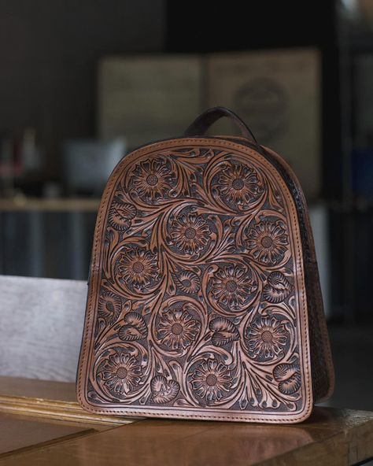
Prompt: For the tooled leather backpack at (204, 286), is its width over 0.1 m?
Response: yes

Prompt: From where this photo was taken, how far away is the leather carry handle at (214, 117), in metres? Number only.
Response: 1.55

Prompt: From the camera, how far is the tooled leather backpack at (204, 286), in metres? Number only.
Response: 1.48

